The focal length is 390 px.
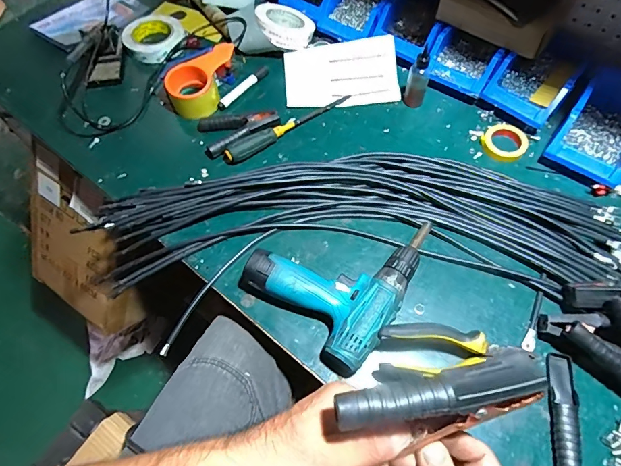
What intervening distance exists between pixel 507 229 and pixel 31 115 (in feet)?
2.94

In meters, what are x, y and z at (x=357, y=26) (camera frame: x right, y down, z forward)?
(0.094, -0.414, 0.772)

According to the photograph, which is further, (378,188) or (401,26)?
(401,26)

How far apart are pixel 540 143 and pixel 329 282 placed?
17.51 inches

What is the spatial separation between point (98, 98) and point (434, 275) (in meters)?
0.69

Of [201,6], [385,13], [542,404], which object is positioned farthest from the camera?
[201,6]

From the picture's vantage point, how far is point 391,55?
73.8 cm

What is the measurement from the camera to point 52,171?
0.77 metres

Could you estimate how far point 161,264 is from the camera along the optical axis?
0.56m

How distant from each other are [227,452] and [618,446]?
0.45 meters

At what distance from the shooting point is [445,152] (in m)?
0.66

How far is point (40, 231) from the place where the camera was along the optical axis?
85.2 cm

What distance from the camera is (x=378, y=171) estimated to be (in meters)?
0.64

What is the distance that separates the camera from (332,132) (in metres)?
0.68

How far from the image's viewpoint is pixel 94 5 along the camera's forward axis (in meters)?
0.86

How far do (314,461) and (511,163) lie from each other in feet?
1.89

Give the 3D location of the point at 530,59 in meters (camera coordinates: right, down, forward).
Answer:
(0.371, -0.292, 0.648)

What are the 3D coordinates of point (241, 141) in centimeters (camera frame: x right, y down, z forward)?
(-11.7, -15.4, 65.0)

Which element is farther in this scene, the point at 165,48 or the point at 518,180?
the point at 165,48

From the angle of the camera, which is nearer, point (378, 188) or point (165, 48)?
point (378, 188)

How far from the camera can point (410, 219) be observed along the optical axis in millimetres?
598

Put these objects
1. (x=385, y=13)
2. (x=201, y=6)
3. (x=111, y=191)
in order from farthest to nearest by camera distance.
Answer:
1. (x=201, y=6)
2. (x=385, y=13)
3. (x=111, y=191)

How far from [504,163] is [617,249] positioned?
0.667 feet
